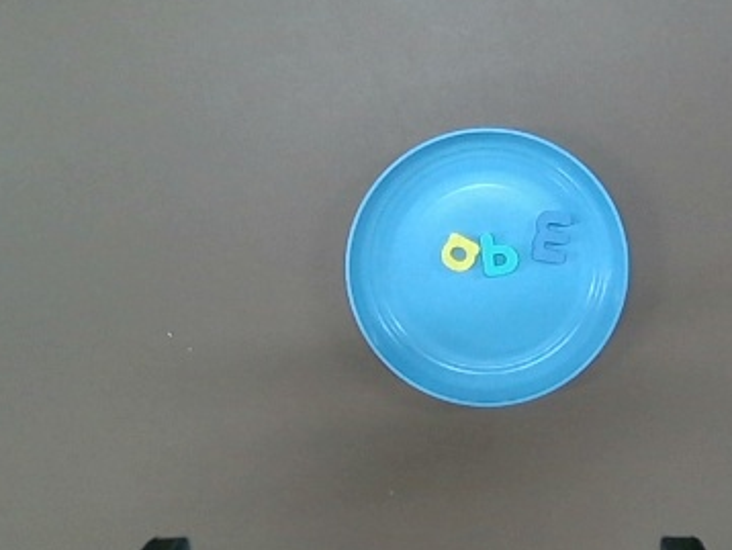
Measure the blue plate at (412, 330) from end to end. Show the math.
Actual size ≈ 19.8 cm
Edges: (344, 268), (628, 268)
Size in the image = 628 − 344 = 284 px
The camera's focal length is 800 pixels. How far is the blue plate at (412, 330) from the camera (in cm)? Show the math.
Depth = focal length × actual size / size in the image = 800 × 19.8 / 284 = 55.8 cm
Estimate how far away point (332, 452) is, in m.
0.596
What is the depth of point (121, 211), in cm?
57.0
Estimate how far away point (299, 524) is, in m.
0.604
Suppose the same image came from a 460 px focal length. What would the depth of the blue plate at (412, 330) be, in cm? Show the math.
Depth = focal length × actual size / size in the image = 460 × 19.8 / 284 = 32.1 cm
